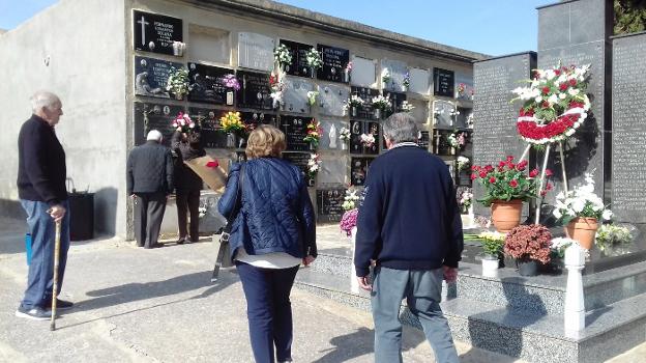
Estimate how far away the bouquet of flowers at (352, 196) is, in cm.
711.7
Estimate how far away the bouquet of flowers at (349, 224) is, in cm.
528.5
